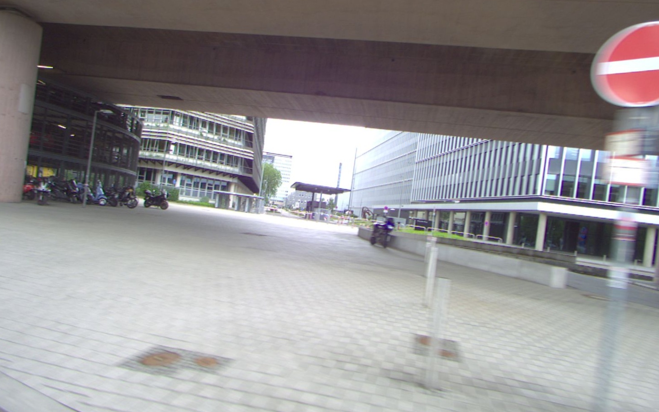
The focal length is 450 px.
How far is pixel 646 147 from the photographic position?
334cm

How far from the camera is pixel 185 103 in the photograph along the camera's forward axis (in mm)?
31314

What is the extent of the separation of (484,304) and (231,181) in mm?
68279

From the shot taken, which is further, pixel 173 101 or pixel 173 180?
pixel 173 180

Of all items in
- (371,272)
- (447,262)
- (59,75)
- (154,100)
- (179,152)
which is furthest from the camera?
(179,152)

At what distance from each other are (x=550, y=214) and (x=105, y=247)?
60.2 meters

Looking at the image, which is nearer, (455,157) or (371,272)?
(371,272)

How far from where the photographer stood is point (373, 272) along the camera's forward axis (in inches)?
392

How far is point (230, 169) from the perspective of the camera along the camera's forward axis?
2861 inches

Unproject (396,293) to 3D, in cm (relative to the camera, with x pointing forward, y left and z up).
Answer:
(774, -113, -145)

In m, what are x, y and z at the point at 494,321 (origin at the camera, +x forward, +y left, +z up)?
(6.51, -2.33, -1.58)

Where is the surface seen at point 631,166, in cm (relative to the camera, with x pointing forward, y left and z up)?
(346, -223, 28)

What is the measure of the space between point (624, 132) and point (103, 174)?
30.4 meters

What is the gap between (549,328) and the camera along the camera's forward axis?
6.53 metres

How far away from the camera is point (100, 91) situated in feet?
102

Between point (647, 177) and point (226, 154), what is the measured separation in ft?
235

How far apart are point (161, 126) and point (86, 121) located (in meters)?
39.8

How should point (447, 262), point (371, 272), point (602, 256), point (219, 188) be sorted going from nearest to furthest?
1. point (371, 272)
2. point (447, 262)
3. point (602, 256)
4. point (219, 188)

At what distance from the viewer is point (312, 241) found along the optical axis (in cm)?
1708

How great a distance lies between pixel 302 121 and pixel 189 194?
34.7m

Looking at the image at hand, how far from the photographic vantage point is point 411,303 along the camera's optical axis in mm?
7027

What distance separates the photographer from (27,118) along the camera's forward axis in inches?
701

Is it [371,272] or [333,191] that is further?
[333,191]
